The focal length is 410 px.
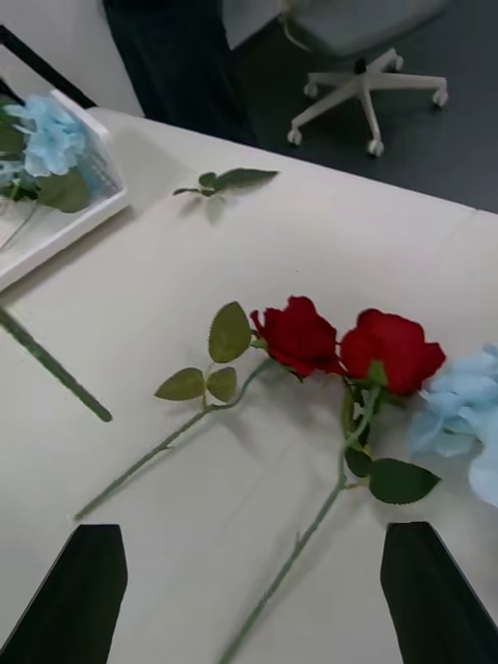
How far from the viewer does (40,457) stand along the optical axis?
1.463 ft

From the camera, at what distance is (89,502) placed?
0.40 metres

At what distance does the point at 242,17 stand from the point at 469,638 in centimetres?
310.6

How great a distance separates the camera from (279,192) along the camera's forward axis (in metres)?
0.58

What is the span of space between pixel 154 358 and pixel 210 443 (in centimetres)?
13.2

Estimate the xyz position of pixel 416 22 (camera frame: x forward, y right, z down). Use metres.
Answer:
(1.393, 0.597, -1.076)

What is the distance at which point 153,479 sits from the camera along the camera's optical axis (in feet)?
1.30

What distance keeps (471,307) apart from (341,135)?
1670mm

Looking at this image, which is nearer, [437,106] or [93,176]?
[93,176]

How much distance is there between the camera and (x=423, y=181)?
5.037 feet

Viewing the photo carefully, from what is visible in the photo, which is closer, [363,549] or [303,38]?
[363,549]

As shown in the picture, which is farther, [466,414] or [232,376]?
[232,376]

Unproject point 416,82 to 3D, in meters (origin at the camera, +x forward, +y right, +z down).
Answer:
(1.693, 0.725, -1.054)

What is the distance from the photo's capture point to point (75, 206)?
2.231 feet

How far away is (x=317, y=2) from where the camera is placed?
158.6 cm

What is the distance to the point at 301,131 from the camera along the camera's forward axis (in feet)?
6.30

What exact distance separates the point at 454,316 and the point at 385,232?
0.14 metres
